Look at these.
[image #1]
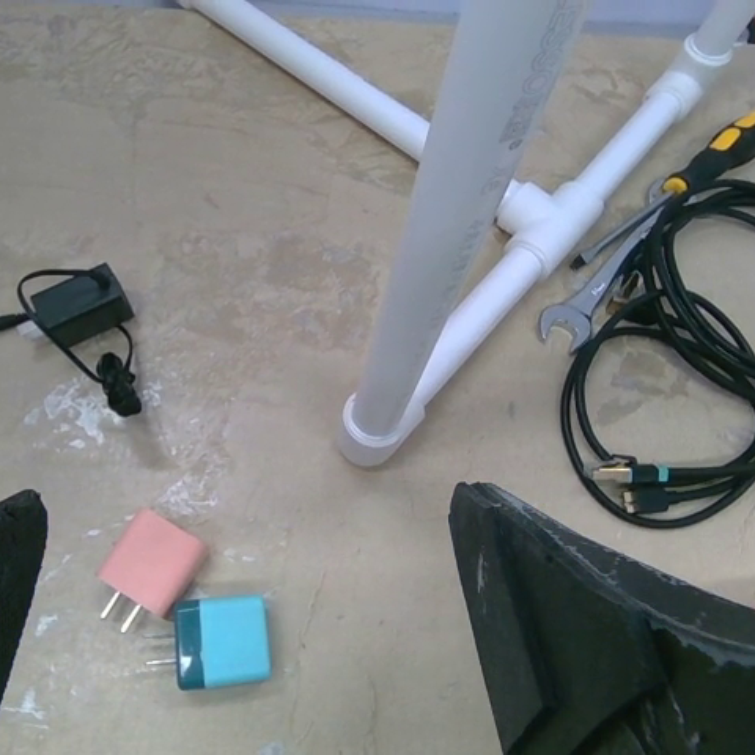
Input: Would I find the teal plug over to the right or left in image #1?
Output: Left.
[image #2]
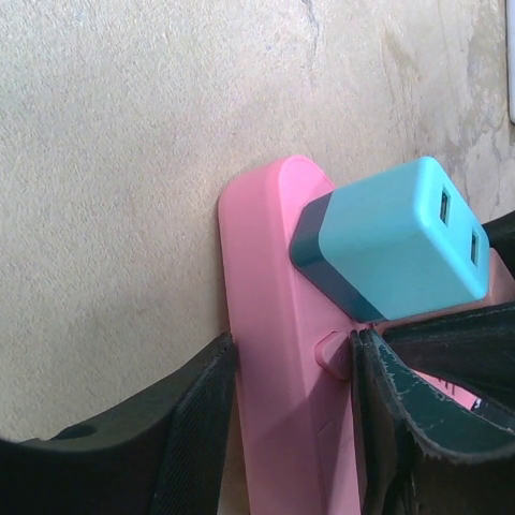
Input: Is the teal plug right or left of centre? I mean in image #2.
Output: Right.
